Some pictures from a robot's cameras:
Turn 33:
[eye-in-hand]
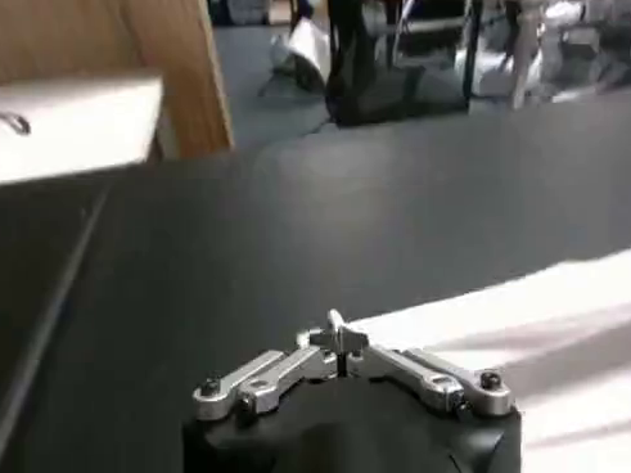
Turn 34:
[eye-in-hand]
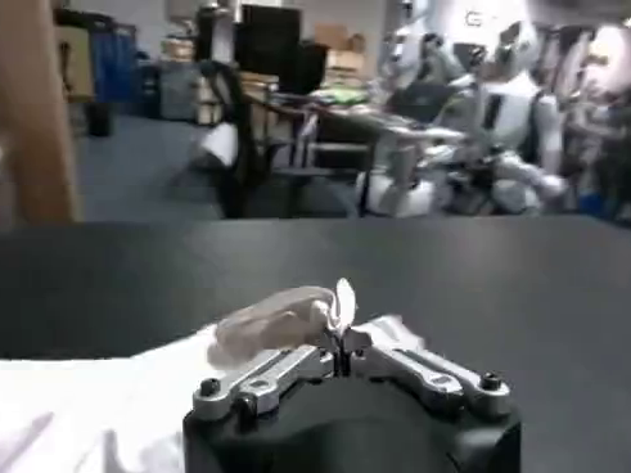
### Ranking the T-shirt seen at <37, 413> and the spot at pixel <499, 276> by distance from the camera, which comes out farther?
The spot at pixel <499, 276>

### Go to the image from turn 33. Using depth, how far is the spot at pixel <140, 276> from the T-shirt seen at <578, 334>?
363 millimeters

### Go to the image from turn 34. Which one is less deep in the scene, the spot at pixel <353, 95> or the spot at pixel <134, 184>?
The spot at pixel <353, 95>

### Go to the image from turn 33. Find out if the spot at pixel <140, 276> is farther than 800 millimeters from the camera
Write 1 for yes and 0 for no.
0

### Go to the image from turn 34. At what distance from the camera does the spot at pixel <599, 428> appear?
311 millimeters

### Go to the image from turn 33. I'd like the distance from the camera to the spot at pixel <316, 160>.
563 millimeters

